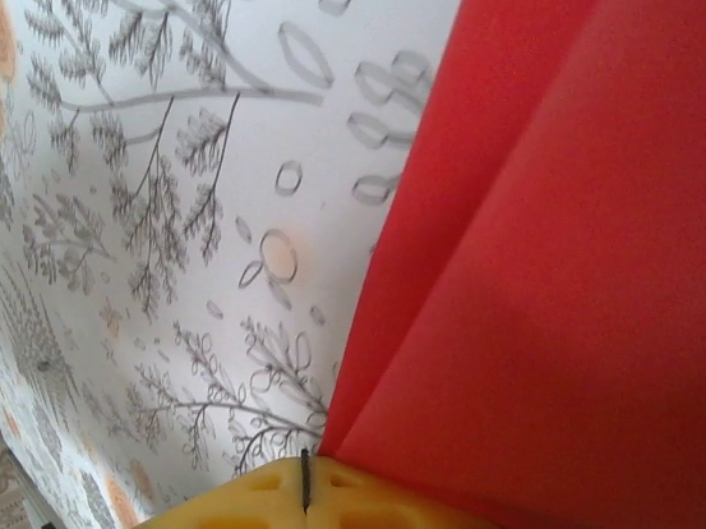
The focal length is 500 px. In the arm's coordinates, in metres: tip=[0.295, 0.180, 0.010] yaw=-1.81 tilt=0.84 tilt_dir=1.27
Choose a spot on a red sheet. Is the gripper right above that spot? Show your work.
Red sheet: at (522, 382)
Where the gripper would land: (315, 474)
Gap right in the picture ≈ 0.036 m
Gap up in the picture ≈ 0.039 m
Picture right, in the arm's axes = (cos(yaw), sin(yaw)) = (cos(-1.81), sin(-1.81)) = (-0.237, -0.972)
Picture up, in the arm's axes = (-sin(yaw), cos(yaw)) = (0.972, -0.237)
Move = gap right · picture right + gap up · picture up = 0.036 · (-0.237, -0.972) + 0.039 · (0.972, -0.237) = (0.029, -0.044) m
Goal = tip + move = (0.295, 0.180) + (0.029, -0.044) = (0.324, 0.136) m
Length of the move = √(0.029² + (-0.044)²) = 0.053 m
Lined up (within 0.02 m)? 0.053 ≥ 0.02, so no
